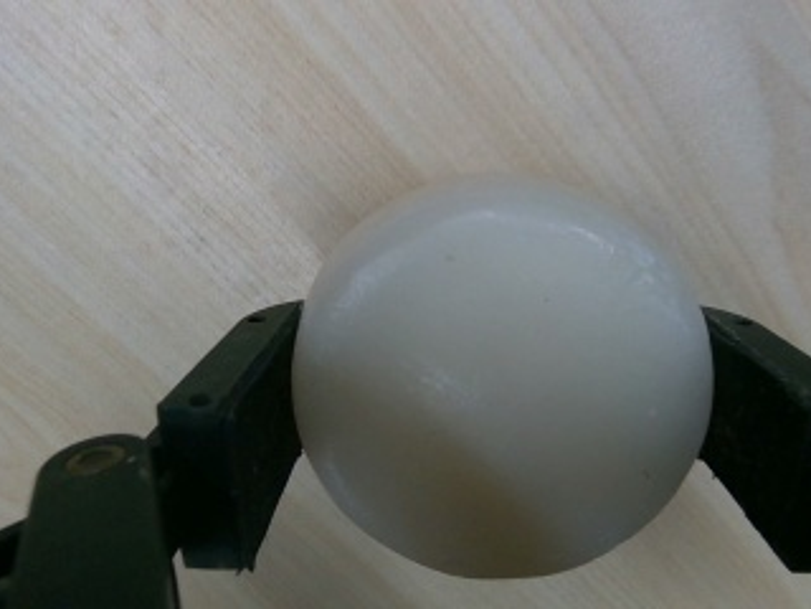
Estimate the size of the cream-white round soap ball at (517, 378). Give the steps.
Physical size: about 6.2 cm
Endpoints: (295, 378), (710, 378)
Apparent size = 710 - 295 = 415 px
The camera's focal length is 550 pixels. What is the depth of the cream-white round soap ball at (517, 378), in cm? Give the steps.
Depth = focal length * physical size / apparent size = 550 * 6.2 / 415 = 8.2 cm
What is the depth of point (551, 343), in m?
0.075
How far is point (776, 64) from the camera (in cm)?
11.5
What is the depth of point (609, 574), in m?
0.155
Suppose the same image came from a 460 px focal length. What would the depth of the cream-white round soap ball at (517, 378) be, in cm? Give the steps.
Depth = focal length * physical size / apparent size = 460 * 6.2 / 415 = 6.9 cm
